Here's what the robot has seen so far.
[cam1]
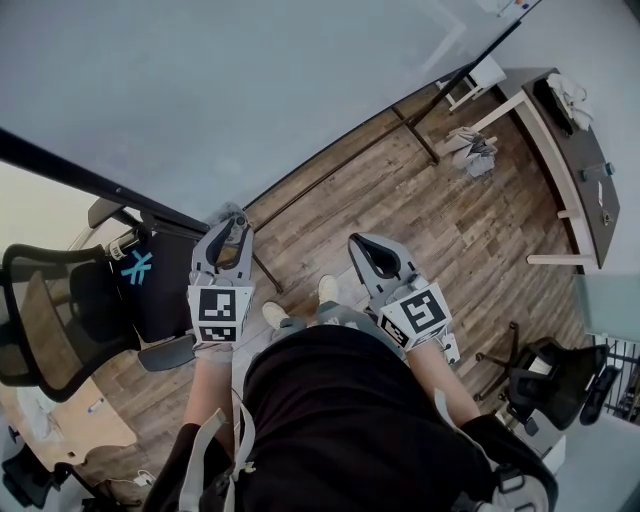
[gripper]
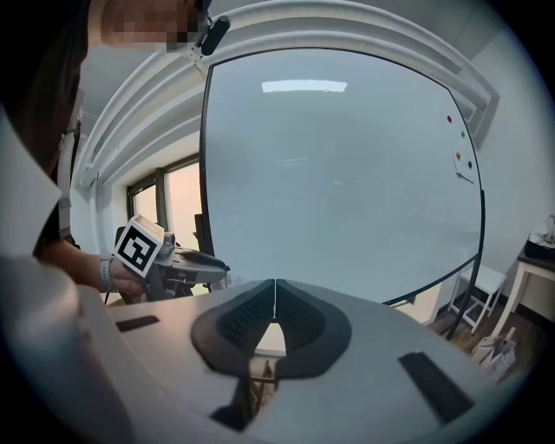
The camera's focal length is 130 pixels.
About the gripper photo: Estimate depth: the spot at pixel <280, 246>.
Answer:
around 30.8 cm
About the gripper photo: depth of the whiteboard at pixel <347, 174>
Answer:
around 28.3 cm
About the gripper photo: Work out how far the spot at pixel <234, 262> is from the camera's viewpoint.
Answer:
around 32.1 cm
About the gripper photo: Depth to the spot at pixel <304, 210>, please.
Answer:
around 29.7 cm
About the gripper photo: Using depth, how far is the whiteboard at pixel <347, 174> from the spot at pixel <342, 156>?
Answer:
around 4.6 cm
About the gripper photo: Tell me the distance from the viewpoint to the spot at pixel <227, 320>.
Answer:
around 5.3 cm
